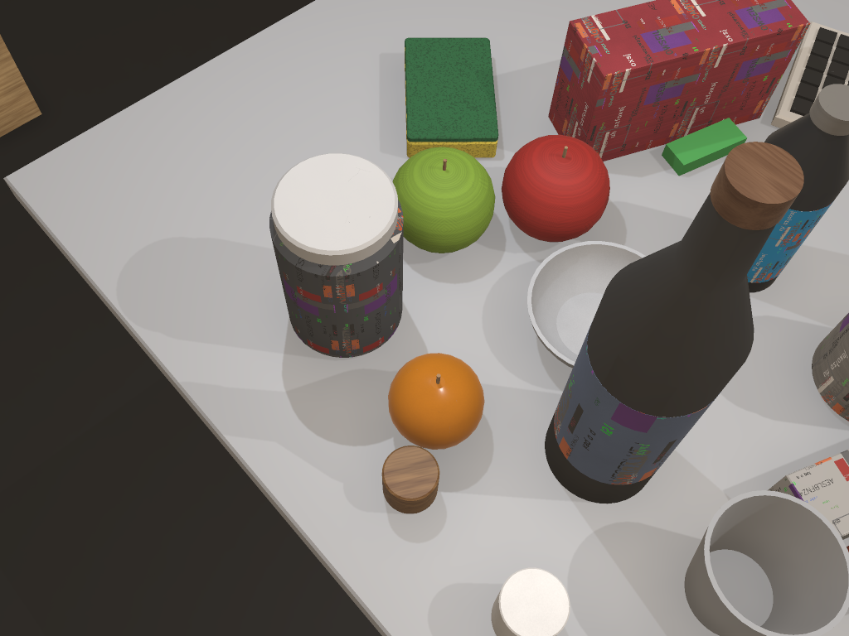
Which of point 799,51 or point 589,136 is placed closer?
point 589,136

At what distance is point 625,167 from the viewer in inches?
27.89

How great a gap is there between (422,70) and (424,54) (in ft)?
0.064

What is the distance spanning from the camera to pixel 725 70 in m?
0.661

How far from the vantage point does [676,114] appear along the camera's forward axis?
2.259 ft

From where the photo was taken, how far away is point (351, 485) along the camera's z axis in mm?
569

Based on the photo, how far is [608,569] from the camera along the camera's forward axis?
54.7 centimetres

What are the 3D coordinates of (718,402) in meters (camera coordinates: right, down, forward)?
(0.210, 0.060, 0.607)

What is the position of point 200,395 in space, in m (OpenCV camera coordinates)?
(-0.158, 0.054, 0.598)

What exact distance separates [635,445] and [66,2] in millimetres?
1805

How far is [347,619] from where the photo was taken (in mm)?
1240

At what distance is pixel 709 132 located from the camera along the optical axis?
71.1 centimetres

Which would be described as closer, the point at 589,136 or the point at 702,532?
the point at 702,532

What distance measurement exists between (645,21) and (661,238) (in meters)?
0.166

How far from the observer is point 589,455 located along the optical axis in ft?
1.671

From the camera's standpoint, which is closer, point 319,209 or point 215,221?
point 319,209

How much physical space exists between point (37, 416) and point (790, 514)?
48.00 inches
